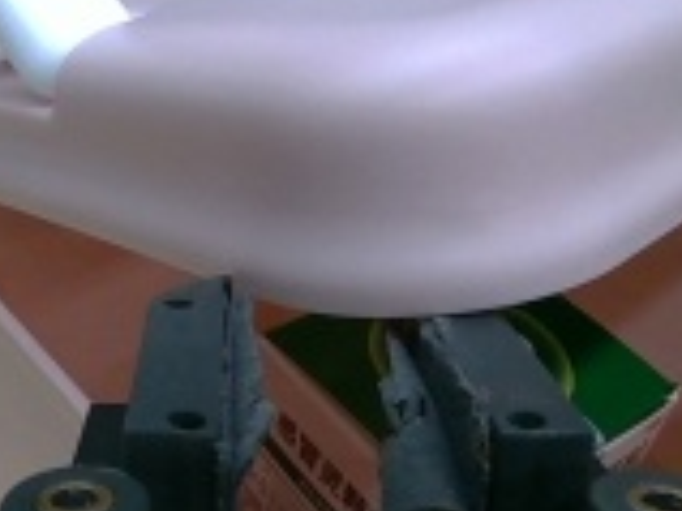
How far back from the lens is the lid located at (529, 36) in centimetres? Roughly 10.0cm.
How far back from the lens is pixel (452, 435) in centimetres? Roughly 8.6cm.
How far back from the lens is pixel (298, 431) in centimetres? Roughly 24.6cm.
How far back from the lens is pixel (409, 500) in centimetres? Roughly 8.1cm.
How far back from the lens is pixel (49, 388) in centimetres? Roughly 16.4cm.
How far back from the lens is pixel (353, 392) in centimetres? Roughly 23.5cm.
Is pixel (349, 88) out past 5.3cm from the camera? yes
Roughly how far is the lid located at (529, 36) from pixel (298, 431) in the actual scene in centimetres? That's roughly 16.5cm.
